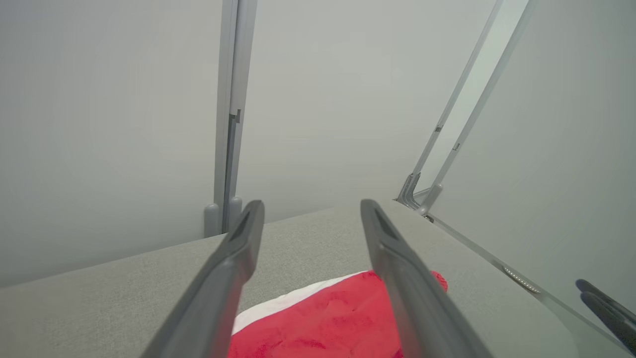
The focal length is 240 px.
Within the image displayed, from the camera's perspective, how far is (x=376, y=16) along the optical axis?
2.250ft

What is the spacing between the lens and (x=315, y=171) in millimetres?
865

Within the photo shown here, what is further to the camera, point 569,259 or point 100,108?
point 569,259

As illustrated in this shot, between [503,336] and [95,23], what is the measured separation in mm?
787

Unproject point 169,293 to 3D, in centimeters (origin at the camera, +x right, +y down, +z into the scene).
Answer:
(-18.0, 14.8, 29.8)

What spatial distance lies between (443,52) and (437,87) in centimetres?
15.1

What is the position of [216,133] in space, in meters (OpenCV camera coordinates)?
(-0.233, -0.095, 0.576)

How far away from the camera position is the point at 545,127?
0.895 m

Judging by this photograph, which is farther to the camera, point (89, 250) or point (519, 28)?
point (519, 28)

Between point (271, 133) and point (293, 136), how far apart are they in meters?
0.079

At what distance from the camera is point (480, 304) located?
0.399 m

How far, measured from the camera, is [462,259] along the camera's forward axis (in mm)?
505

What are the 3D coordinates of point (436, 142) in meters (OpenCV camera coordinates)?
(0.615, -0.156, 1.254)

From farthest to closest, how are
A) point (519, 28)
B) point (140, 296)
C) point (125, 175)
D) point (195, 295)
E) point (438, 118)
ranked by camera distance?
1. point (438, 118)
2. point (519, 28)
3. point (125, 175)
4. point (140, 296)
5. point (195, 295)

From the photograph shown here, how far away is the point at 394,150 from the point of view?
1.114 metres

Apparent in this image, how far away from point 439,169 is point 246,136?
1.020m

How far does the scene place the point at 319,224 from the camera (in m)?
0.508

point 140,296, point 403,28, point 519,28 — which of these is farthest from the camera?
point 519,28

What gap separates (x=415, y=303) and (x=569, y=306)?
1.352m

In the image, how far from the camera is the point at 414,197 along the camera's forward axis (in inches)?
54.21

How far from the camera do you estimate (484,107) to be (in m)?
1.059
